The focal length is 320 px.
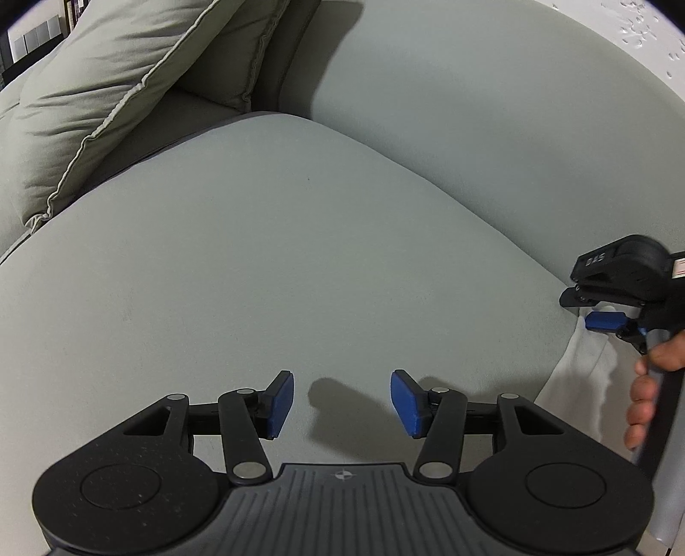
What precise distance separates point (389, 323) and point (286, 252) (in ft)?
0.348

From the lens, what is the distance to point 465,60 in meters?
0.273

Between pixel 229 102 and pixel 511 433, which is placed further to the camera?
pixel 229 102

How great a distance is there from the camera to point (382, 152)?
1.259ft

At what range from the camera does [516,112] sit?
267mm

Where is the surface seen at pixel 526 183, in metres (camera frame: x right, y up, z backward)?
(0.199, 0.126, -0.293)

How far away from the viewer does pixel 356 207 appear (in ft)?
1.021

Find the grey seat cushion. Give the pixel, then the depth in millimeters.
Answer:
(257,265), 259 millimeters

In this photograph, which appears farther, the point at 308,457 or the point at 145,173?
the point at 145,173

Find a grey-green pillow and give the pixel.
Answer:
(107, 94)

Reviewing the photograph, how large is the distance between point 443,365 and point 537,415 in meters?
0.153

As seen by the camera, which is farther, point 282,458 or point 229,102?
point 229,102

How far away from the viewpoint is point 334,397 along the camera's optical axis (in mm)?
209

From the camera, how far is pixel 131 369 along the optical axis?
0.644 ft

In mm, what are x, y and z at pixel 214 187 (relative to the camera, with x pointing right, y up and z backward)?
(-138, 118, -308)

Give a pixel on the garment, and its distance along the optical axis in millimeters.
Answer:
(587,368), 239 millimeters

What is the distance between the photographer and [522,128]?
0.889ft

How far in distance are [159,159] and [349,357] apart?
0.339m

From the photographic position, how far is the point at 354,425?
0.657ft

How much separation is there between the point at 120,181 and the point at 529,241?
1.617 ft
